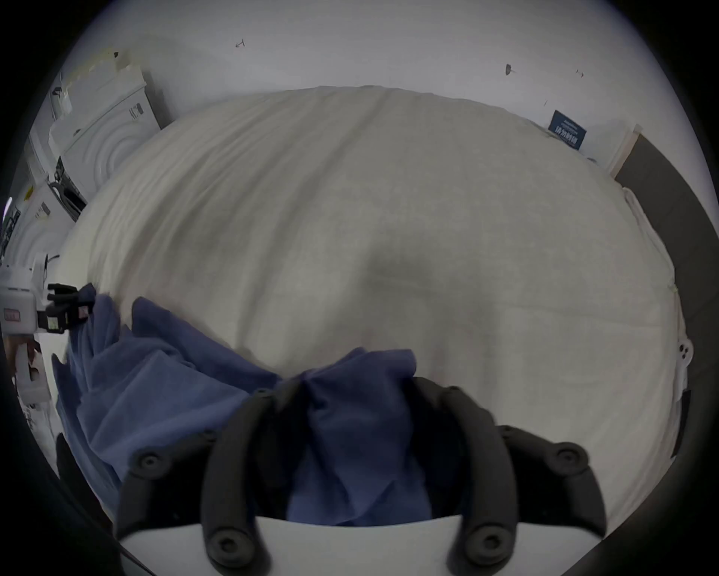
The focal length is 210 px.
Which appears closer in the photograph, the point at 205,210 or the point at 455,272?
the point at 455,272

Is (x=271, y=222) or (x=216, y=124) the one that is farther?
(x=216, y=124)

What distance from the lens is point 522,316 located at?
0.399 feet

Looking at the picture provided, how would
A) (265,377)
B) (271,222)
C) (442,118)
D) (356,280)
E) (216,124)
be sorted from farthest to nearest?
(216,124) → (442,118) → (271,222) → (356,280) → (265,377)

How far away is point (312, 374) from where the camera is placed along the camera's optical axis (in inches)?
4.33

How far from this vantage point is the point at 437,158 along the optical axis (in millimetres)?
208

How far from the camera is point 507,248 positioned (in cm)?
14.8

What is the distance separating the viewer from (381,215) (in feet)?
0.526

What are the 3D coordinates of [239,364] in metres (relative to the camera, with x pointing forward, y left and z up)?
(0.113, 0.074, -0.047)

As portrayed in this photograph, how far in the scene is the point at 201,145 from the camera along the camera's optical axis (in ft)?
0.876

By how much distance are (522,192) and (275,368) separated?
0.979ft

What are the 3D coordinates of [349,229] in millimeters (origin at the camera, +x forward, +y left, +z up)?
(154, 7, 44)

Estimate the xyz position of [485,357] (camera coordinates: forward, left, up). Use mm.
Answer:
(111, -76, -42)

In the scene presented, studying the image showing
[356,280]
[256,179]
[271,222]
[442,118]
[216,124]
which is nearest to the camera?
[356,280]

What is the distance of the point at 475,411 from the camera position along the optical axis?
2.60 inches

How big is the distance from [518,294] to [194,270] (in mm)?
252

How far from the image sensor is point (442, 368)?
11.0 centimetres

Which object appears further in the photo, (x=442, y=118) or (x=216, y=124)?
(x=216, y=124)

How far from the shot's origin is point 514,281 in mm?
134

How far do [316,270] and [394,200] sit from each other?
91 millimetres

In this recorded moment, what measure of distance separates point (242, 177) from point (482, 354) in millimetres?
275

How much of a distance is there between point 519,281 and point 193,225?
294 mm
